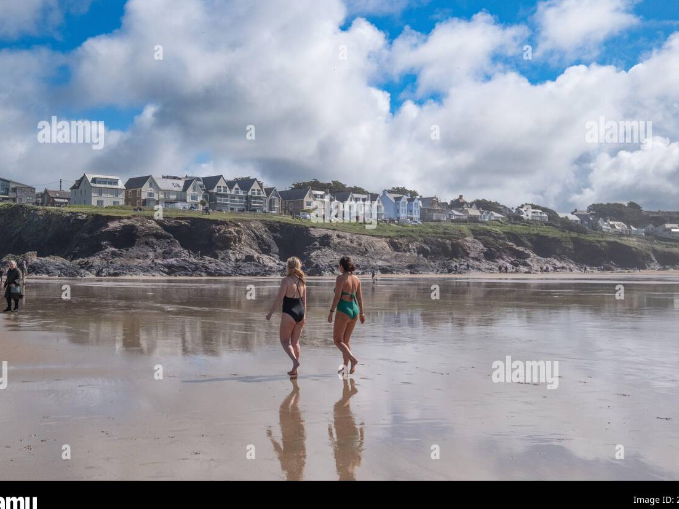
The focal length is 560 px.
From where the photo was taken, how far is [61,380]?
8658mm

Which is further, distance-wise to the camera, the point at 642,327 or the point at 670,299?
the point at 670,299

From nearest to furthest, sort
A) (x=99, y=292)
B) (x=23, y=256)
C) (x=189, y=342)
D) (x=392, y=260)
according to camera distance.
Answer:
(x=189, y=342)
(x=99, y=292)
(x=23, y=256)
(x=392, y=260)

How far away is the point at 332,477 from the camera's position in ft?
16.2

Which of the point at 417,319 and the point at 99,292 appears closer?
the point at 417,319

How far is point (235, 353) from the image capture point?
11.6 m

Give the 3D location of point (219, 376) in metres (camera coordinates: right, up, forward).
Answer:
(-1.95, -1.99, 9.24)

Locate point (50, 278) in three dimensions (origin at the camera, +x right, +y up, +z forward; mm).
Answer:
(-24070, -1968, 47183)

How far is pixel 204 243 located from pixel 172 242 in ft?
13.8

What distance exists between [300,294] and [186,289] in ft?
92.9

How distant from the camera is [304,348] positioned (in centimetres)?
1257

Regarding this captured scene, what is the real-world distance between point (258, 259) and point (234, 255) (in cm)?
291

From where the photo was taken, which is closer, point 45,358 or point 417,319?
point 45,358

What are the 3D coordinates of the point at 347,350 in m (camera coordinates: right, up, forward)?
(0.14, -1.64, 9.70)

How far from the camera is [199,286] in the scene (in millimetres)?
40110

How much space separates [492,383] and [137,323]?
11.1 metres

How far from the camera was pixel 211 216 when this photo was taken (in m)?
79.3

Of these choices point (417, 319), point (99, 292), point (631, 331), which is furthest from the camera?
point (99, 292)

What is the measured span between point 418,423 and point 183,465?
2.77 m

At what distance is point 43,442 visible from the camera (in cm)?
565
